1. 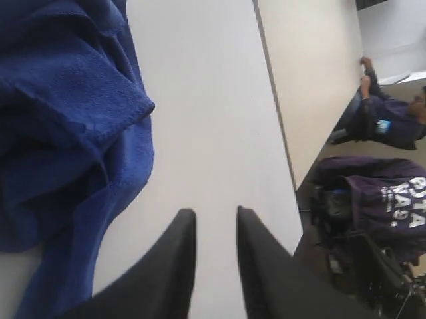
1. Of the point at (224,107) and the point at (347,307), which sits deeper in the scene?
the point at (224,107)
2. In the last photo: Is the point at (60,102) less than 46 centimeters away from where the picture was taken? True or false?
true
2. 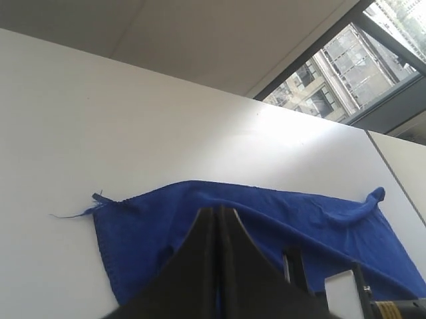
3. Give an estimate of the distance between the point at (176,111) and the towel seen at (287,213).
22.4 centimeters
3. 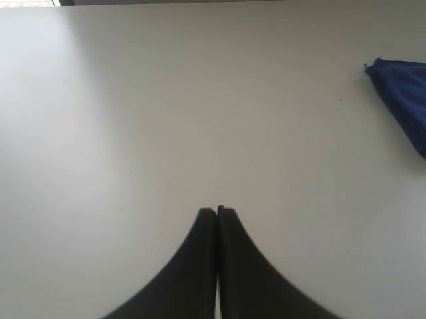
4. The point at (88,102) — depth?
40.4 centimeters
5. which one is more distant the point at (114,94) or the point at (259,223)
the point at (114,94)
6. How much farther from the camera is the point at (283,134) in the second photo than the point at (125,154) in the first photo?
42.1 centimeters
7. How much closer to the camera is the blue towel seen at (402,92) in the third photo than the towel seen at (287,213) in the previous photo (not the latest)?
11.8 centimeters
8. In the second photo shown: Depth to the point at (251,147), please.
55.4 centimeters
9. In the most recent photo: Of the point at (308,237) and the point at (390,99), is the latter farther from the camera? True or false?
true
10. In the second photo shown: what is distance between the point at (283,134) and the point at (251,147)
13.0 centimeters
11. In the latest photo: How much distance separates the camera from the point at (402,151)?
31.7 centimeters
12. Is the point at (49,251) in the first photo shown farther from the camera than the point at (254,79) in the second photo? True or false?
false
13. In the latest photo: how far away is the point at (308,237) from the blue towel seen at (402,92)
22.9 centimeters
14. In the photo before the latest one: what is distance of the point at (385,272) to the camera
56.6 centimeters
